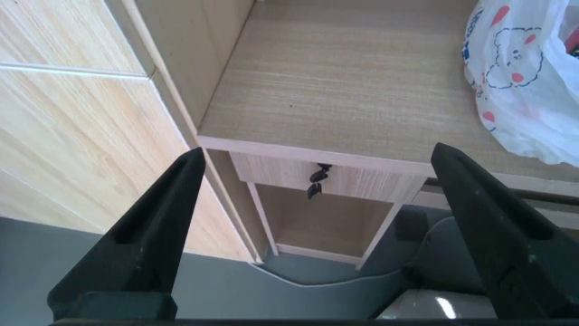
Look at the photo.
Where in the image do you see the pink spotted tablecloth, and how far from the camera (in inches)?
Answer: I can't see the pink spotted tablecloth here.
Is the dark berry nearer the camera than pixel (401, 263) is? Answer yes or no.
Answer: There isn't a dark berry in this view.
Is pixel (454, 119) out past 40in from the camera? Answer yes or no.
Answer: No
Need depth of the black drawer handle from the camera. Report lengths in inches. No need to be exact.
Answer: That's 17in.
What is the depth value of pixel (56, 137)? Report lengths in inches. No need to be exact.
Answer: It's 17in away.
